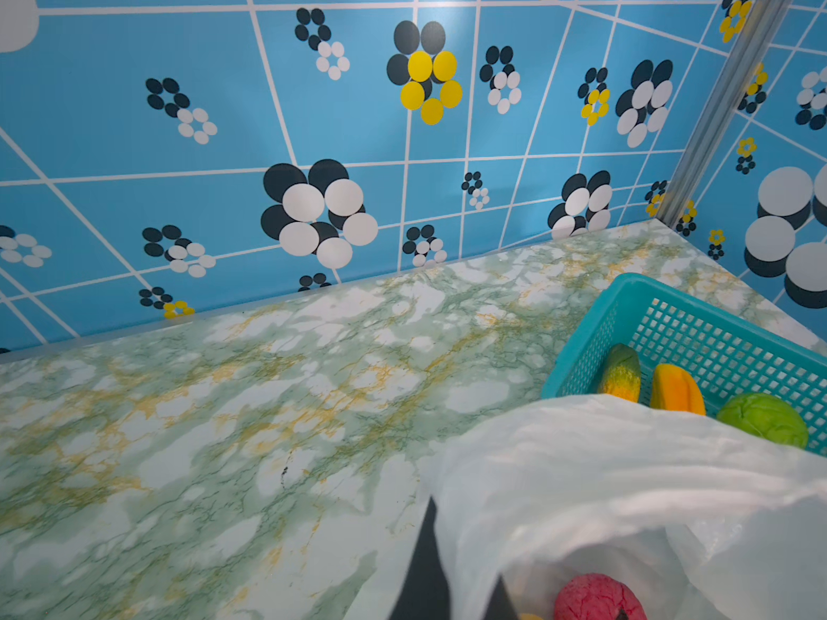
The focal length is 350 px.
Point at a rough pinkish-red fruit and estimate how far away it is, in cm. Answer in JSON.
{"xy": [599, 606], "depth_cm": 26.6}
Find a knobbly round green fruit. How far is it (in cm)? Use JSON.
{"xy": [761, 414], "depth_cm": 37.6}
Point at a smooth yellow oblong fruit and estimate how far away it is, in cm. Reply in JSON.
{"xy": [677, 394], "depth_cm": 40.7}
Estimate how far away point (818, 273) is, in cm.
58.4
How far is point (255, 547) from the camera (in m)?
0.325
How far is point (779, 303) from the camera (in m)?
0.645
